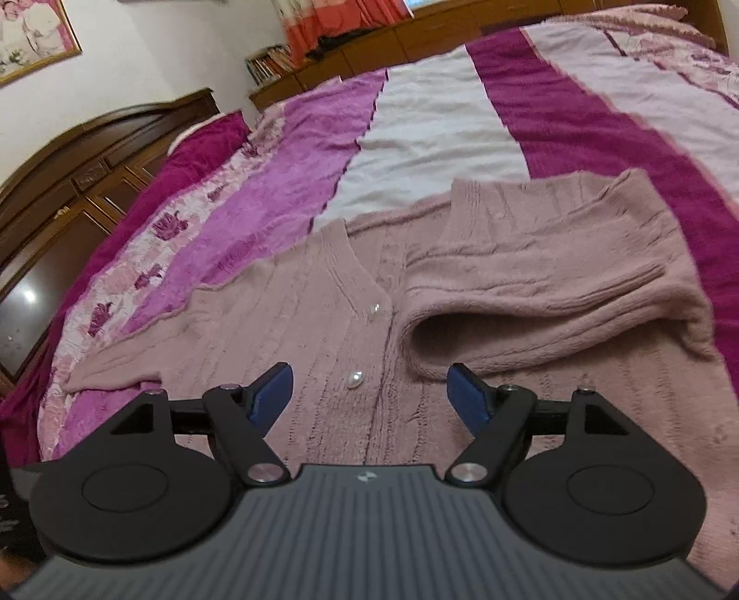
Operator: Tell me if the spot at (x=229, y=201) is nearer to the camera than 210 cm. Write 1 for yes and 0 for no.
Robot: 1
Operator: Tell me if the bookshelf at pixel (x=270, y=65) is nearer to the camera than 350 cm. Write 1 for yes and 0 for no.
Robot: 1
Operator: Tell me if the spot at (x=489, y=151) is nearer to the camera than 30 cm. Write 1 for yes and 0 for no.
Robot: 0
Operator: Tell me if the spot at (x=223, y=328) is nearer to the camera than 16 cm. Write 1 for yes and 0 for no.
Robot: 0
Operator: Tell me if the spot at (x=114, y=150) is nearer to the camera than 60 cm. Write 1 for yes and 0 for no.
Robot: 0
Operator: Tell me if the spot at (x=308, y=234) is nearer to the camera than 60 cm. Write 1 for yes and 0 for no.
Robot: 1
